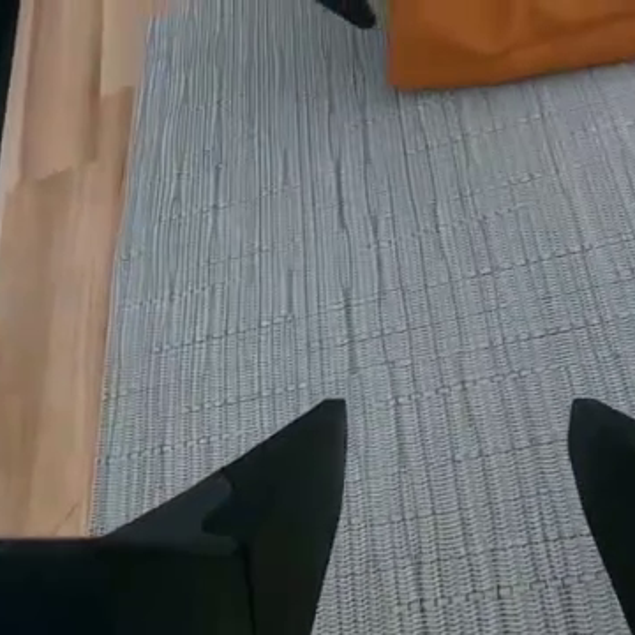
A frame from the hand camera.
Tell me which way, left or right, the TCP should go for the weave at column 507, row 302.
Right.

